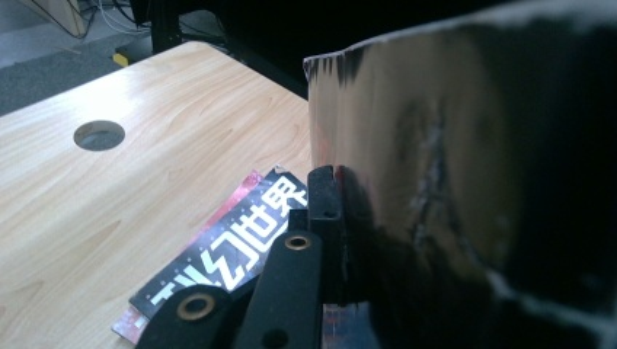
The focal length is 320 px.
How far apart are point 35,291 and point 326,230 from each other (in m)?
0.284

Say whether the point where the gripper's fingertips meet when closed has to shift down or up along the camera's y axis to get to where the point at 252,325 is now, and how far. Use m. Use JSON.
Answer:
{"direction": "down", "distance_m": 0.017}

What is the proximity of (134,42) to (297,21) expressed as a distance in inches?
30.78

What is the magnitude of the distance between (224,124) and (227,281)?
0.747 ft

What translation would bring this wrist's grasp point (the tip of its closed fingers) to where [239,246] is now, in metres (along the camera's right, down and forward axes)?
(-0.072, 0.057, 0.168)

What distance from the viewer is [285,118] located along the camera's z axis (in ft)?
1.511

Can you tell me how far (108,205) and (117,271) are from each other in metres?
0.070

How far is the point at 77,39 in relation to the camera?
4.497 feet

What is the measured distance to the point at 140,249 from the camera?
0.288 meters

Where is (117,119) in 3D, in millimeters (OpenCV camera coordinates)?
(-231, -66, 376)

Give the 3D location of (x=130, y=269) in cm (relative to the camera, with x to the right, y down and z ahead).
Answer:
(-15.7, 8.3, 27.4)

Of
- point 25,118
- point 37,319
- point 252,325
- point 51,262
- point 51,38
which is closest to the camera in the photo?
point 252,325

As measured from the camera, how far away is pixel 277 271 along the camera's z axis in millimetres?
63

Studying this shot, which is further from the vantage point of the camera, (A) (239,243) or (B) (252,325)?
(A) (239,243)

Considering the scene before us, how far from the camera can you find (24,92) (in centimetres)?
111.9

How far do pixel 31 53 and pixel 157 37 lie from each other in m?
0.476

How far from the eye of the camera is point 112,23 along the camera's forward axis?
59.37 inches

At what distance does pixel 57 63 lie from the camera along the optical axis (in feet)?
4.109

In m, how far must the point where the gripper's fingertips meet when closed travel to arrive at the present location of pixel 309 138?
0.338

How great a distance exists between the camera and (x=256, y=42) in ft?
4.683

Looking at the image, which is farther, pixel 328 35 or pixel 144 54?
pixel 144 54

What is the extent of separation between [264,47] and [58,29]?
904mm

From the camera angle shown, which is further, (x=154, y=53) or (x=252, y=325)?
(x=154, y=53)

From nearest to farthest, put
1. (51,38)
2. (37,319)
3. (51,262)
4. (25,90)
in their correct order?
(37,319) < (51,262) < (25,90) < (51,38)

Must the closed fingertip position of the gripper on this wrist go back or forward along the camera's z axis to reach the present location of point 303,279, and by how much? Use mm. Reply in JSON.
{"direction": "back", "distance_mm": 53}

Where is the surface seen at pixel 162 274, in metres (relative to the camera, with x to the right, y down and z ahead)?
(-0.116, 0.079, 0.248)

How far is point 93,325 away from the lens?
0.795ft
